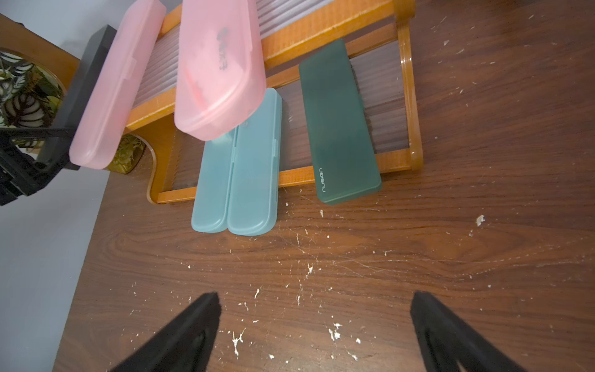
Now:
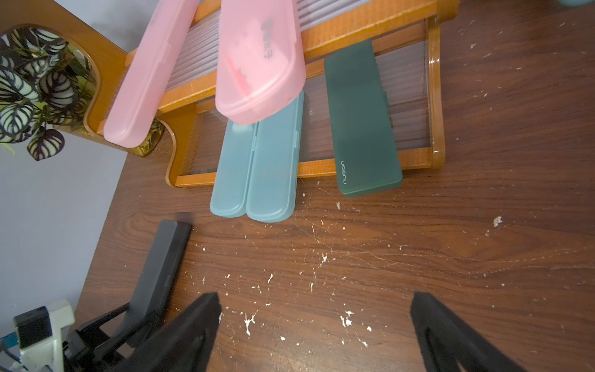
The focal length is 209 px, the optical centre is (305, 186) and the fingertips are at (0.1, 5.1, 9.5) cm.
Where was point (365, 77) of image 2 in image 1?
[339, 80]
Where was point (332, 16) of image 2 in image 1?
[292, 21]
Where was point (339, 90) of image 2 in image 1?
[314, 96]
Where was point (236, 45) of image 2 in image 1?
[194, 57]
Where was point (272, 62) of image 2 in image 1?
[228, 73]
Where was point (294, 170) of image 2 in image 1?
[274, 180]
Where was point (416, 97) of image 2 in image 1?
[394, 97]
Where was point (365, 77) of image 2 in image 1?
[339, 81]
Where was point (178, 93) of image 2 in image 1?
[145, 109]
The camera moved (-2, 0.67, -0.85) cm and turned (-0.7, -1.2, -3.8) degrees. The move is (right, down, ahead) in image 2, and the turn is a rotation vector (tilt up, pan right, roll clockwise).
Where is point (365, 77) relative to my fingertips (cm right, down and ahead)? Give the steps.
Same point in image 1: (339, 80)
Lens distortion: small
Without the rotation = (339, 80) rotated by (0.7, 1.2, 3.8) degrees = (351, 79)
Shift in x = 351 − 365 = -14 px
Pixels from centre = 351 − 305 = 46 px
Depth = (focal length × move right − pixels from centre × move ahead) ÷ shift = (209 × (-2) − 46 × (-0.85)) ÷ (-14) = (-418 − (-39.1)) ÷ (-14) = -378.9 ÷ (-14) = 27.1 cm
Right of the camera ≈ 7.7 cm
Down from the camera ≈ -13.3 cm
From the fingertips = (right, down, depth) − fingertips = (7.7, -13.3, 27.1) − (0.1, 5.1, 9.5) = (7.6, -18.4, 17.6) cm
Is that point where the fingertips would close? no
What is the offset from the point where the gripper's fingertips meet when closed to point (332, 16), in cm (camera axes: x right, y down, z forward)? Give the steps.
Same point in image 1: (292, 21)
Lens distortion: small
Without the rotation = (292, 21) rotated by (0.7, 1.2, 3.8) degrees = (307, 17)
Shift in x = 307 − 332 = -25 px
Pixels from centre = 307 − 305 = 2 px
Depth = (focal length × move right − pixels from centre × move ahead) ÷ shift = (209 × (-2) − 2 × (-0.85)) ÷ (-25) = (-418 − (-1.7)) ÷ (-25) = -416.3 ÷ (-25) = 16.7 cm
Right of the camera ≈ 2.1 cm
Down from the camera ≈ -12.8 cm
From the fingertips = (right, down, depth) − fingertips = (2.1, -12.8, 16.7) − (0.1, 5.1, 9.5) = (2.0, -17.9, 7.2) cm
Is that point where the fingertips would close? no
